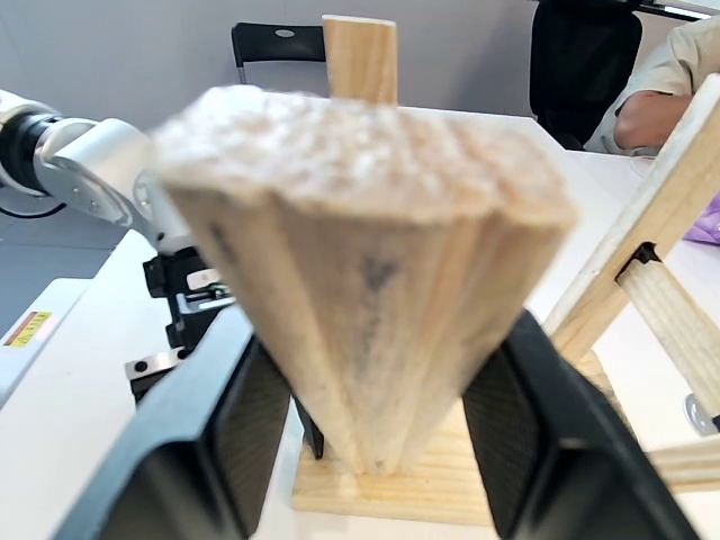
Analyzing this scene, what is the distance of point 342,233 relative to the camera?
0.046 m

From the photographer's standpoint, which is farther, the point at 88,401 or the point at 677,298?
the point at 88,401

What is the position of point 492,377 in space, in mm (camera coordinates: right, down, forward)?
(25, 18, 67)

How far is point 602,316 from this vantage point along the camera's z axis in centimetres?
20.8

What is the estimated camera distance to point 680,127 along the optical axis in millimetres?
147

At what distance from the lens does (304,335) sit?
0.061 m

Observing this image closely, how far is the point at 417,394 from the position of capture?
75 millimetres

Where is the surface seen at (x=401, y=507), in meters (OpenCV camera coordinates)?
(0.021, 0.133, 0.206)

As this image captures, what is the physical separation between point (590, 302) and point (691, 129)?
95 millimetres

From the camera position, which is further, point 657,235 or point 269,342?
point 657,235

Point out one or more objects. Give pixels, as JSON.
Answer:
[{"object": "leg", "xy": [371, 282]}]

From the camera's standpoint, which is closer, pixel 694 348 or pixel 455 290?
pixel 455 290

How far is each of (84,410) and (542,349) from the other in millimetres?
301

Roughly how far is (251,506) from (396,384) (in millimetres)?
37

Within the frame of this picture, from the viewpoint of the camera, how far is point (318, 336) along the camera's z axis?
0.060 meters

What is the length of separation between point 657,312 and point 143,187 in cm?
29.8

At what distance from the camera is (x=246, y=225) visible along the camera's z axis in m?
0.047

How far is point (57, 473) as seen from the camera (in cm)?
21.2
